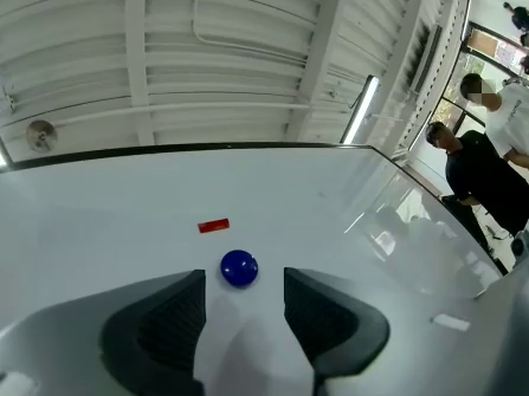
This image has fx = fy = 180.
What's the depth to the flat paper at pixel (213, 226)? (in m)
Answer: 0.152
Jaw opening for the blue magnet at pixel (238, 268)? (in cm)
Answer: 2.8
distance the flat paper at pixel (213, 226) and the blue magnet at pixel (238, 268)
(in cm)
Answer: 4.7
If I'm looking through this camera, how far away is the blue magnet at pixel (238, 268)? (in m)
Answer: 0.118
